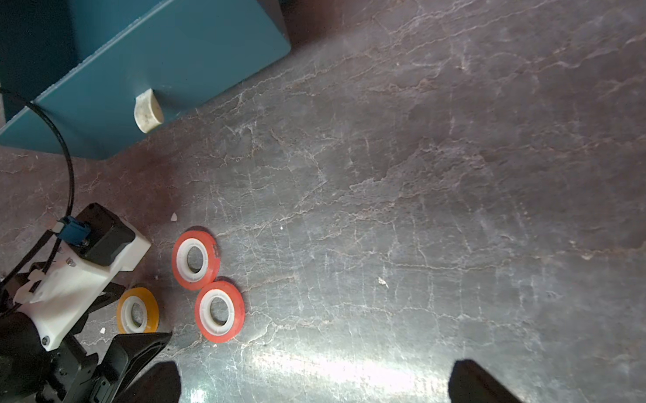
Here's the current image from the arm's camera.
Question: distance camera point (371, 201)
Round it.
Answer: 24 cm

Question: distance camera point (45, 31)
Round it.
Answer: 22 cm

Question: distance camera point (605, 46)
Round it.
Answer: 20 cm

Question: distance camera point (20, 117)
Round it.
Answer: 16 cm

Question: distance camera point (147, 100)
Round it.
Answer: 17 cm

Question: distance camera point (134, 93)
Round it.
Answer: 18 cm

